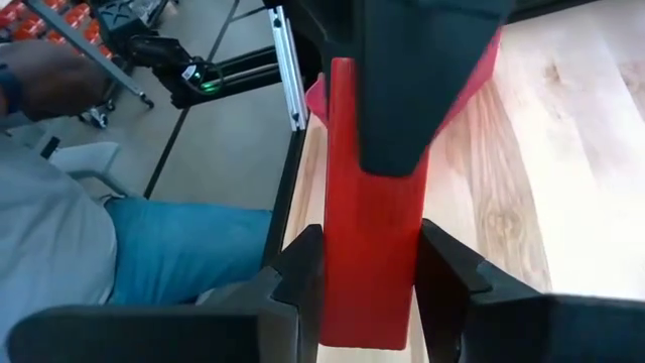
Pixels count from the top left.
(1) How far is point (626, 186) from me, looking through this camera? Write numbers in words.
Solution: Twenty-four centimetres.
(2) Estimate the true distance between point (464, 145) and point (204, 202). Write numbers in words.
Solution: One hundred fifty-three centimetres.
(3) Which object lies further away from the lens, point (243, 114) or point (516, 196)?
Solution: Point (243, 114).
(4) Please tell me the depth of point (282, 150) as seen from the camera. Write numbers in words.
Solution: One hundred sixty-one centimetres.
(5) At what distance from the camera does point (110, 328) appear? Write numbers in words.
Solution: Three centimetres.
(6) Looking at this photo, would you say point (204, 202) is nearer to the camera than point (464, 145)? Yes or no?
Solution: No.
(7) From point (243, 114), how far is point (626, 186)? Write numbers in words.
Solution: One hundred eighty-eight centimetres.
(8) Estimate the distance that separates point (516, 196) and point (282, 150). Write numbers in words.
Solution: One hundred forty-one centimetres.
